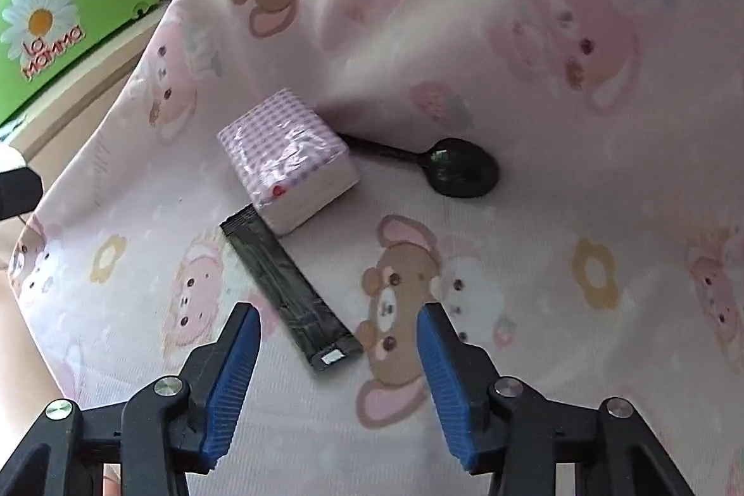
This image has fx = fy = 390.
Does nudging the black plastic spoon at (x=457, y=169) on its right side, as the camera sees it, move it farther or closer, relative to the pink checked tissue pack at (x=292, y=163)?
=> closer
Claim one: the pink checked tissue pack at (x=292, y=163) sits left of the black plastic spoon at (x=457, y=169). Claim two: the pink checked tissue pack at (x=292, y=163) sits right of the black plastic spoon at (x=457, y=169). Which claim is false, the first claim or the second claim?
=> the second claim
